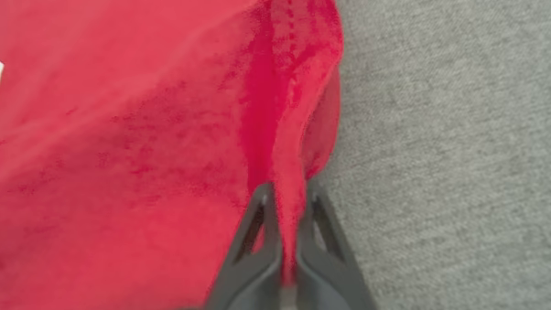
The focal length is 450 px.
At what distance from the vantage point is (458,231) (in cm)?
10.3

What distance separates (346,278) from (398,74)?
0.241ft

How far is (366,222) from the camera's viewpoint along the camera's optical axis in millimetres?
110

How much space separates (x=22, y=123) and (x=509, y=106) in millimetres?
154

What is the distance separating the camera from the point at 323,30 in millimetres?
129

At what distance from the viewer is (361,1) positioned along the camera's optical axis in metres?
0.15

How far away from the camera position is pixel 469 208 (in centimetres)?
10.5

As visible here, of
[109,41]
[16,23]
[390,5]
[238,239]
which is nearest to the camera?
[238,239]

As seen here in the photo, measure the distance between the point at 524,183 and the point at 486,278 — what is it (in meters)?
0.02

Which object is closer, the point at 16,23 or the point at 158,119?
the point at 158,119

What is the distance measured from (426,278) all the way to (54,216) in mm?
98

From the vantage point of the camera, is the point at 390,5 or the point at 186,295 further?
the point at 390,5

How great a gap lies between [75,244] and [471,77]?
0.12m

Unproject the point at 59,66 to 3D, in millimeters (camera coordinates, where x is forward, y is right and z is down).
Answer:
(167, -80, -33)

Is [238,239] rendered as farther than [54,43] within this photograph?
No

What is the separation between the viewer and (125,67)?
159 millimetres

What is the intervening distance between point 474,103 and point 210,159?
0.231 ft

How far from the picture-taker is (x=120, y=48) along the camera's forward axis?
0.543 ft

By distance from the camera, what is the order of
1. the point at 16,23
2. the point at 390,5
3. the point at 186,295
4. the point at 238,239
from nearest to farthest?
the point at 238,239, the point at 186,295, the point at 390,5, the point at 16,23

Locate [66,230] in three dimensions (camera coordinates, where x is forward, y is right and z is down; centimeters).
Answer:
(12.3, -5.8, 2.1)

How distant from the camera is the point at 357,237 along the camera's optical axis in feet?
0.36

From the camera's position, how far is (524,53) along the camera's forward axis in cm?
12.1

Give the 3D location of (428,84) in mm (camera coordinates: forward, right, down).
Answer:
(124, 42, -19)
